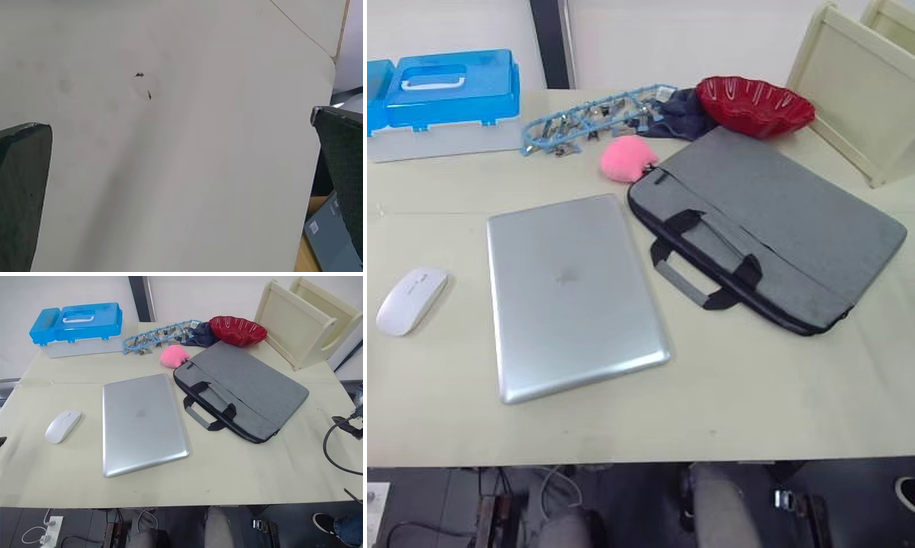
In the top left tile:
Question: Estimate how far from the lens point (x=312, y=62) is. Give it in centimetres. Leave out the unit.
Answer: 31.3

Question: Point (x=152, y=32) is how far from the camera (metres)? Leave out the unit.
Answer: 0.216

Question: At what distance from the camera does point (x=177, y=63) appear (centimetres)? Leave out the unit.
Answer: 22.2

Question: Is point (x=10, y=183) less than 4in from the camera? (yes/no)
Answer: yes

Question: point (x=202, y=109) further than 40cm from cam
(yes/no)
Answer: no

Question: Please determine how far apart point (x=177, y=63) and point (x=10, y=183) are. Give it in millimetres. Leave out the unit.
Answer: 161

